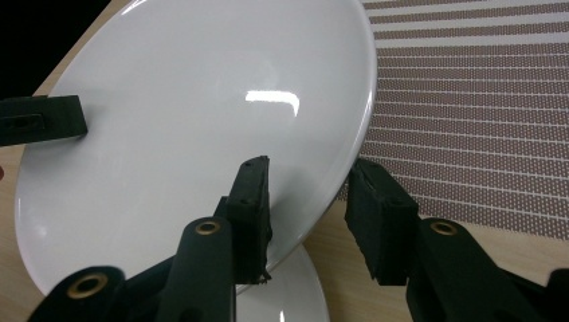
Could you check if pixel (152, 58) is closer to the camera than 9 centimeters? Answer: no
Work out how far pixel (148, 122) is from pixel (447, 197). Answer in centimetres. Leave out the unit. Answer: 18.8
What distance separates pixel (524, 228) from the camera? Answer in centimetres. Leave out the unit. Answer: 16.5
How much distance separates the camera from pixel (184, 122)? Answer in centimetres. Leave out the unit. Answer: 15.7
